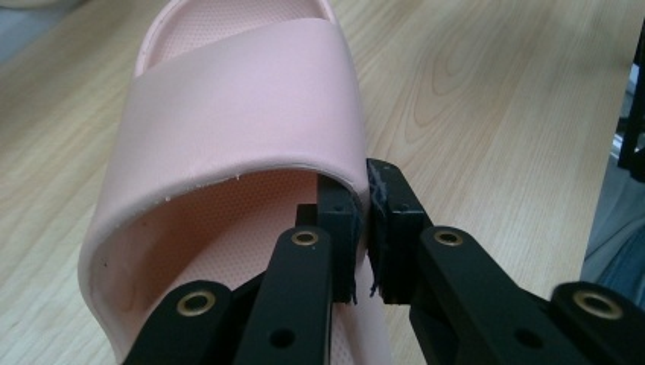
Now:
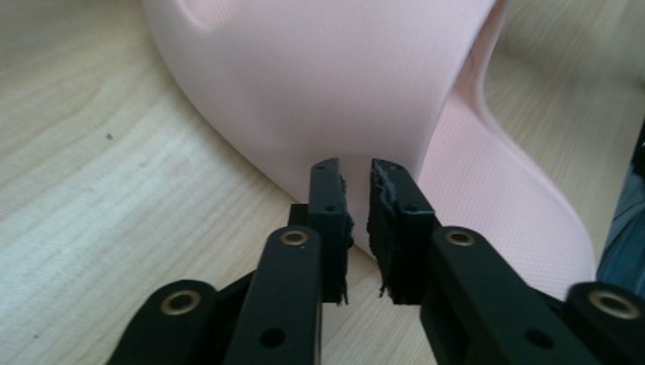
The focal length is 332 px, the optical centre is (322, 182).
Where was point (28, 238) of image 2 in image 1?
out of view
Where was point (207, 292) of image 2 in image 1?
on the gripper
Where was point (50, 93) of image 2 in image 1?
out of view
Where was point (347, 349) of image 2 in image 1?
out of view
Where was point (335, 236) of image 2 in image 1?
on the gripper
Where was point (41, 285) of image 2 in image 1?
out of view
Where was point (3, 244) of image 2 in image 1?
out of view
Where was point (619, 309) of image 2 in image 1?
on the gripper
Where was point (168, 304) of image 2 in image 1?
on the gripper
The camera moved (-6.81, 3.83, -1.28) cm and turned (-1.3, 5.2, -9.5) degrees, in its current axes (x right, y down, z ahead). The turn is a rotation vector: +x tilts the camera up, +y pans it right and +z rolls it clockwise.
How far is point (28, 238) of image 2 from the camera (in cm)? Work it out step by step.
Match in image 1: out of view, so can't triangulate
Estimated depth ≈ 11.1 cm
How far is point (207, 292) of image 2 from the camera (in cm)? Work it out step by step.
Match in image 1: it moves with the camera, so can't triangulate
Estimated depth ≈ 6.0 cm
